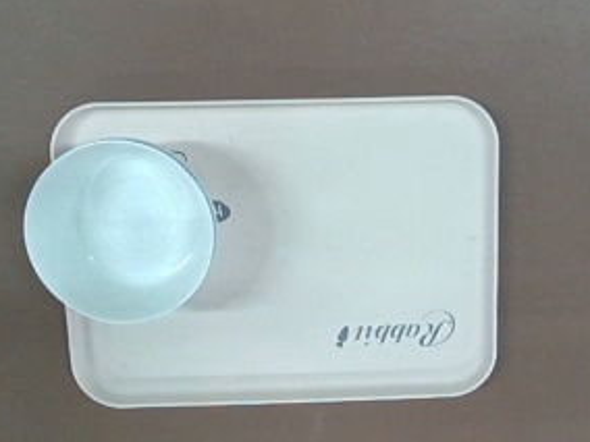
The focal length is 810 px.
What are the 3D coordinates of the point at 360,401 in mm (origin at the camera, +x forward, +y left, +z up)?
(600, -50, -134)

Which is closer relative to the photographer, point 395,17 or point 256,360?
point 395,17

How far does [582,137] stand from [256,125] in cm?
22.9

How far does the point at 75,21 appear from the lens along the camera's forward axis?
1.822ft

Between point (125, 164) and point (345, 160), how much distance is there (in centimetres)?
14.8

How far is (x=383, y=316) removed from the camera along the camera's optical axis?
0.58 meters

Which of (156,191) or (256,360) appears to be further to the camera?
(256,360)

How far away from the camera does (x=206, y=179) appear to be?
0.57 meters

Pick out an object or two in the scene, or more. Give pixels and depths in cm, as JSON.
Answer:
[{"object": "tray", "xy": [335, 216], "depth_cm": 57.1}]

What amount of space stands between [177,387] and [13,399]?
0.12 metres

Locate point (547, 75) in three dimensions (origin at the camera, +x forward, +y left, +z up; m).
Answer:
(0.542, -0.175, 0.101)

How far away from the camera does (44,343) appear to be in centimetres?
60.6

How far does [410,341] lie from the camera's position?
586 mm

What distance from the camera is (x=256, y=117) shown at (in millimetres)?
560

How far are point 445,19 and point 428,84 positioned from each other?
0.04 meters

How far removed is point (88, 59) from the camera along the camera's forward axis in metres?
0.56

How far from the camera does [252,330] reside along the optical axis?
59.3cm
